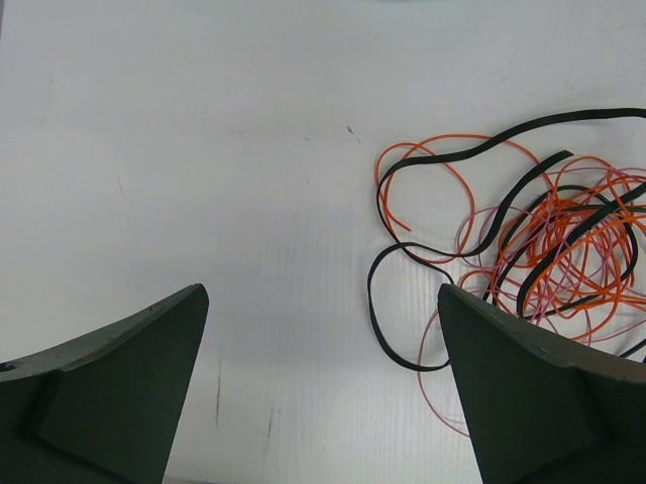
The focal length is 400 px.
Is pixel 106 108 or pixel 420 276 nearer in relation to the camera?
pixel 420 276

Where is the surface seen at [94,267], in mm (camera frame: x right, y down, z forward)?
(-179, 15, 304)

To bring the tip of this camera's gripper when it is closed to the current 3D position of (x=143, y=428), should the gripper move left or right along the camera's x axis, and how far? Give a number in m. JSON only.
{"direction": "left", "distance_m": 0.044}

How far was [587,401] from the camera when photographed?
0.07 m

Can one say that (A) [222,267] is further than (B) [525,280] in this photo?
Yes

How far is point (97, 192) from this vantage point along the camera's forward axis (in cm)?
30.7

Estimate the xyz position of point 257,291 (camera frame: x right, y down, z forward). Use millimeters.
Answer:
(-50, 32, 294)

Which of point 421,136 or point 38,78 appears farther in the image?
point 38,78

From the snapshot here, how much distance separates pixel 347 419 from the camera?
11.22 inches

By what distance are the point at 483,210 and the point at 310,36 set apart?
18.5cm

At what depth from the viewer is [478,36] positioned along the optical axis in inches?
11.46

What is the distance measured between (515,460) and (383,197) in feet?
0.71

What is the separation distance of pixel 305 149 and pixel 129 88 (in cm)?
14.9

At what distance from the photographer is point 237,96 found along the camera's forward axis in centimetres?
30.2

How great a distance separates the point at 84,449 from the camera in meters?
0.08

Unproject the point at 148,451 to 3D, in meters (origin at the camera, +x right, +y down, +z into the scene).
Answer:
(-0.046, 0.053, 0.102)

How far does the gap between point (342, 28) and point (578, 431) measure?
0.31 m

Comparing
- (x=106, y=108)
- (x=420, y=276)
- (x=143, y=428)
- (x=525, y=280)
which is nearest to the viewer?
(x=143, y=428)

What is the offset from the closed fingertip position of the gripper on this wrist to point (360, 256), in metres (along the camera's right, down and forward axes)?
(0.028, -0.011, 0.140)

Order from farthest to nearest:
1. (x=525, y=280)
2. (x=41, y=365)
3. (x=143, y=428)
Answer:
(x=525, y=280)
(x=143, y=428)
(x=41, y=365)

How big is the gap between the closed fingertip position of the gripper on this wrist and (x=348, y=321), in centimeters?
14.4

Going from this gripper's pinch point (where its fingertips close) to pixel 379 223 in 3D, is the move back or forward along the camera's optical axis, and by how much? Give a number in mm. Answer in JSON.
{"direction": "forward", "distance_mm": 140}

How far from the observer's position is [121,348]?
0.09 meters

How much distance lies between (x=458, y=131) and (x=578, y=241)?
0.363 ft

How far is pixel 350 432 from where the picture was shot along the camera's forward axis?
284 mm

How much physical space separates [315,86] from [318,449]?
0.27 meters

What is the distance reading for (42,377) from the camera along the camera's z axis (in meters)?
0.07
